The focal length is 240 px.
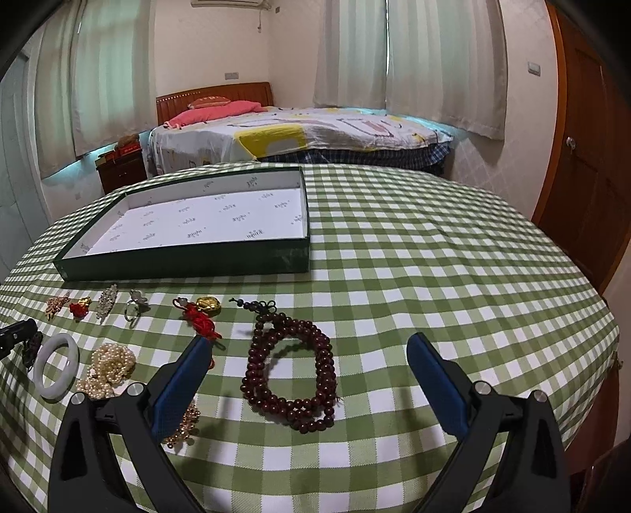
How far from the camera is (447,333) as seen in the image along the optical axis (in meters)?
0.154

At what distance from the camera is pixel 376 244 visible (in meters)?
0.244

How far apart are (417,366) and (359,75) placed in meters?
2.070

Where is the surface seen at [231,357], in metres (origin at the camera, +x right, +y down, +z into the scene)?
(-0.049, 0.056, 0.145)

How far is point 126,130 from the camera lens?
1.520 m

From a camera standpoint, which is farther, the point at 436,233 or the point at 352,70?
the point at 352,70

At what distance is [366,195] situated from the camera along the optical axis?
13.72 inches

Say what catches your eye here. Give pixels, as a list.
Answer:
- dark red bead necklace [292, 375]

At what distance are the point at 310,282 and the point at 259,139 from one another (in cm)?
53.9

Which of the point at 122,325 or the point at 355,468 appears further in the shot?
the point at 122,325

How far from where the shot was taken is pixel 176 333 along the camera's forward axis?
157 millimetres

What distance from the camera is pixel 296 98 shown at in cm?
212.6

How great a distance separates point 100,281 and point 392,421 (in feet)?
1.000

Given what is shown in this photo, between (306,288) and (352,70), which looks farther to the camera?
(352,70)

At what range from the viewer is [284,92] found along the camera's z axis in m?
2.206

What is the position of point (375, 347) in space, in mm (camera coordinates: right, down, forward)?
(44, 50, 149)

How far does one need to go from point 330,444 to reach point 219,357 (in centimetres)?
8.9

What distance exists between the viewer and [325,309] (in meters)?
0.177
